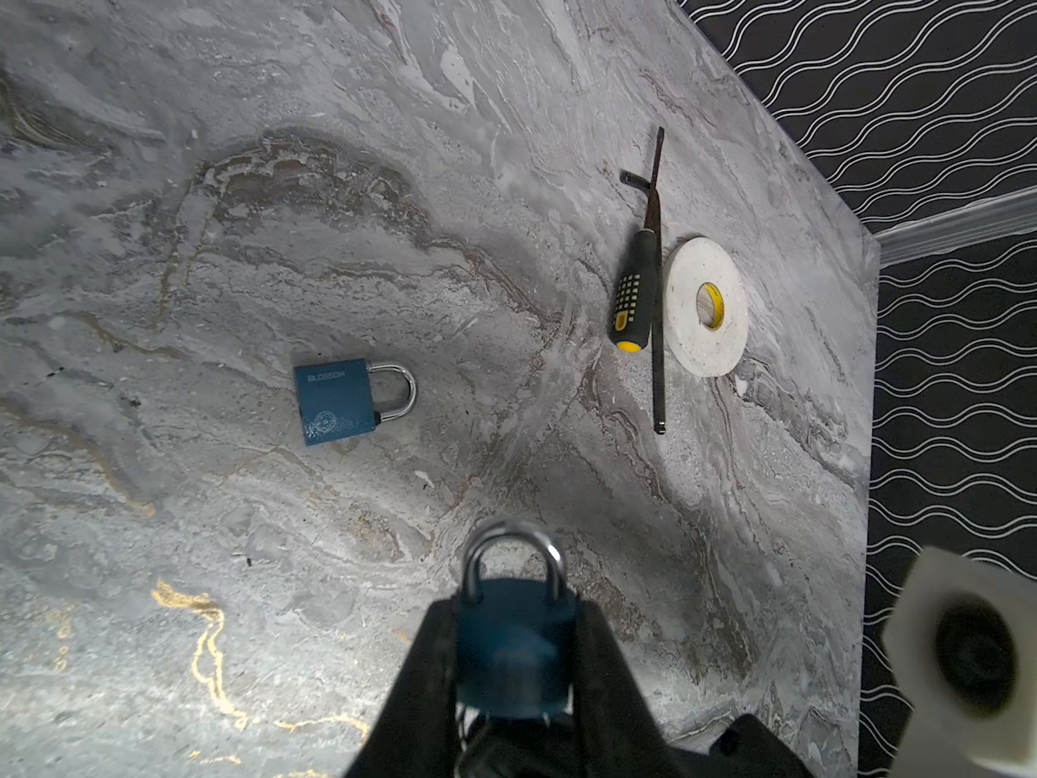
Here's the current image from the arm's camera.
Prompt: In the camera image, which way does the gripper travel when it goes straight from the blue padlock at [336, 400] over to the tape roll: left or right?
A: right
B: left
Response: A

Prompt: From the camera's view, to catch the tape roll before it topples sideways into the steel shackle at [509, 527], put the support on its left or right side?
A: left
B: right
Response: A

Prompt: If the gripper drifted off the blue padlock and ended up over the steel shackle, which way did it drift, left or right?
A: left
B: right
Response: B

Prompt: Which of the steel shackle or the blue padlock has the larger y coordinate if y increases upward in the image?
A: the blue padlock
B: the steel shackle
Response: A

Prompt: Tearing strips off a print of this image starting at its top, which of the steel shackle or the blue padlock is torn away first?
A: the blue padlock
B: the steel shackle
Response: A

